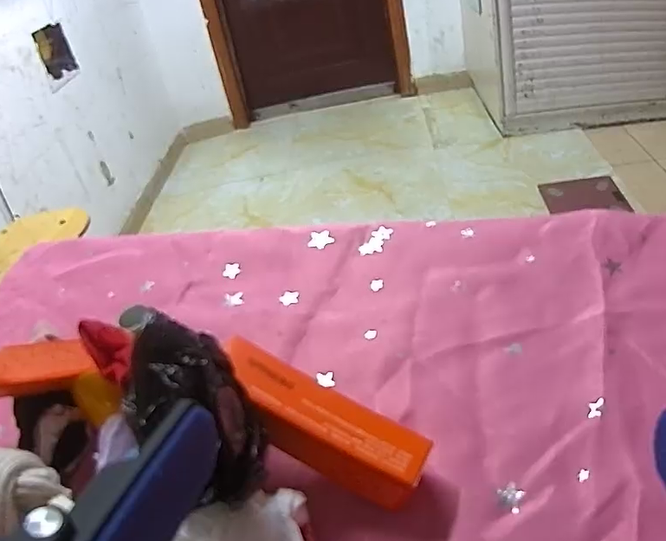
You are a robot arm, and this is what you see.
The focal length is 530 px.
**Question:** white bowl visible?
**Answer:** no

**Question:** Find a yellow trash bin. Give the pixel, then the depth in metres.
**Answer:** There isn't a yellow trash bin in this view.

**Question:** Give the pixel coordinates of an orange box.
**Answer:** 330,421

